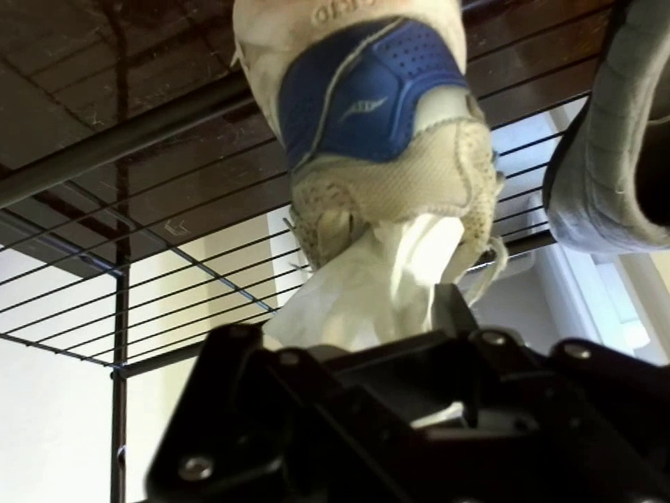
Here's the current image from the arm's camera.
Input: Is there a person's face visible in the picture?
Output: No, there isn't.
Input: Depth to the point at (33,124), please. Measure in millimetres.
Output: 435
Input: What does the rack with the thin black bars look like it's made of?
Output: Black metal wire
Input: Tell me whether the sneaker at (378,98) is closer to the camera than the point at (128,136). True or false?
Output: True.
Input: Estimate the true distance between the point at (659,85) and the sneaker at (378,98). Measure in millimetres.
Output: 162
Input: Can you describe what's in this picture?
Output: A black robotic gripper is by some thin white material at a worn white and blue sneaker, with a black wire rack around it and a grey shoe-like item off to the right.
